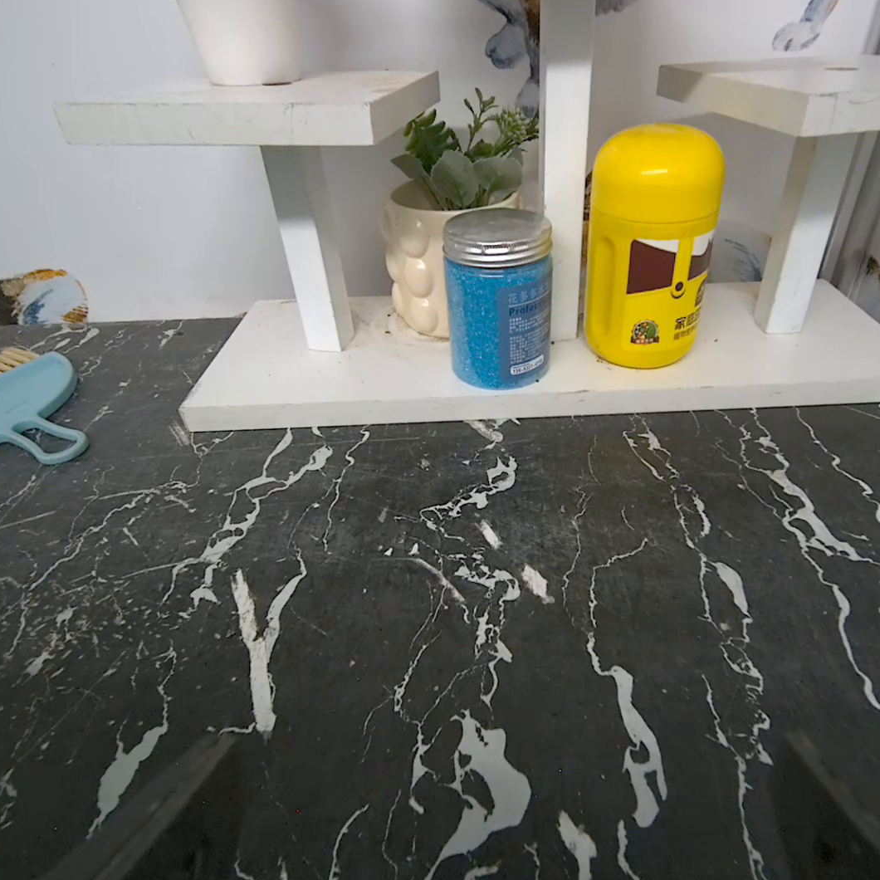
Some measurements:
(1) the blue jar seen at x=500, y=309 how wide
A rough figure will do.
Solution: Just about 6 centimeters.
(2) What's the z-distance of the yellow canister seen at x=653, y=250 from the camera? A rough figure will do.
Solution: 31 centimeters from the camera.
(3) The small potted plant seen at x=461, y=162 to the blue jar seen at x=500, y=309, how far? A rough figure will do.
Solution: Somewhere around 10 centimeters.
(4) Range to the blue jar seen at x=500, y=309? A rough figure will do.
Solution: Roughly 31 centimeters.
